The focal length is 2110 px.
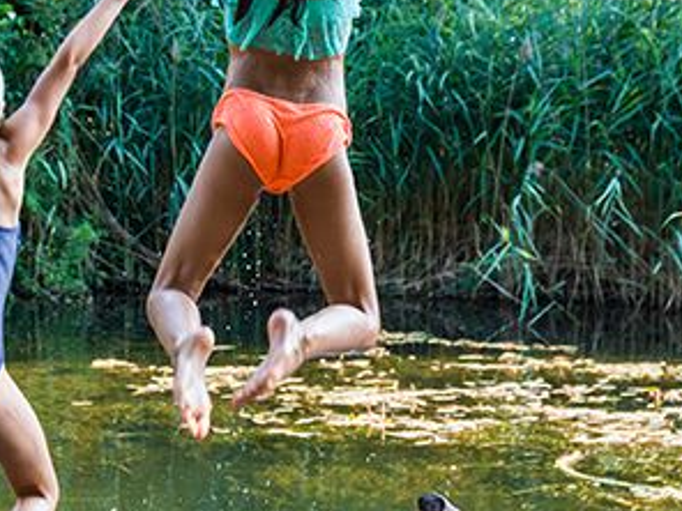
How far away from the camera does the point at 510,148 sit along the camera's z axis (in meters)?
13.8

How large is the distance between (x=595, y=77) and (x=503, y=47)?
2.49ft

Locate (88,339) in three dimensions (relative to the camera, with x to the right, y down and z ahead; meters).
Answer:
(-1.55, 0.52, 12.89)

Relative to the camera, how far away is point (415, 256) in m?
14.2

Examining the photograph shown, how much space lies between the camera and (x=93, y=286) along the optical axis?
15.3 metres

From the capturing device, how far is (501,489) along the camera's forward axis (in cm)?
847

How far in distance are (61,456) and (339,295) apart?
17.0 feet

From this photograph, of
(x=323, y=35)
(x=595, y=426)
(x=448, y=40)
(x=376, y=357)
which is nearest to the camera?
(x=323, y=35)

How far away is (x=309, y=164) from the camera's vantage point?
4076 mm

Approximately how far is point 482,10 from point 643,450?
5949 mm

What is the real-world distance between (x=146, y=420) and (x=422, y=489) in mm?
2006

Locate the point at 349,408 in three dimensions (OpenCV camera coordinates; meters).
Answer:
(0.04, 0.75, 10.32)

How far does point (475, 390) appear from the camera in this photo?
34.9 ft

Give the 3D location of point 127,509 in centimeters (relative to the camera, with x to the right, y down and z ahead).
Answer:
(-82, 99, 814)

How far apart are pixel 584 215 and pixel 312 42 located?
980cm

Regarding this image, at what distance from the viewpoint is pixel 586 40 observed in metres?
13.8

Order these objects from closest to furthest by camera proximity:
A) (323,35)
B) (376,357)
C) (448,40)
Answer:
(323,35), (376,357), (448,40)

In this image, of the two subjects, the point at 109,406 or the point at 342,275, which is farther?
the point at 109,406

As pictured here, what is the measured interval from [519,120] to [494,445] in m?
4.59

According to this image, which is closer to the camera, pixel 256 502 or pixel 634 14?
pixel 256 502

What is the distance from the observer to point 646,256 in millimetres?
13796

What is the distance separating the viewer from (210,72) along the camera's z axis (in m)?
14.3
